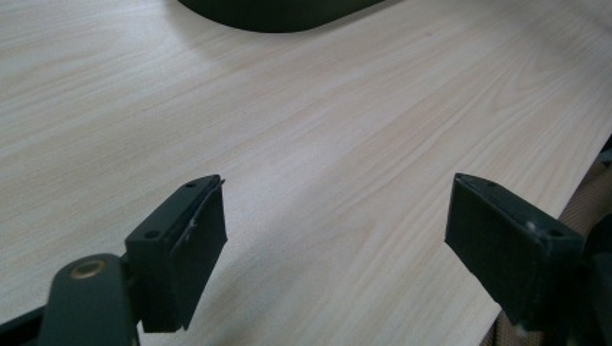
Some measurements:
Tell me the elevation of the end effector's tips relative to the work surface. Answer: 1.7 in
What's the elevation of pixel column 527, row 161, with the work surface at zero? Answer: 0.0 in
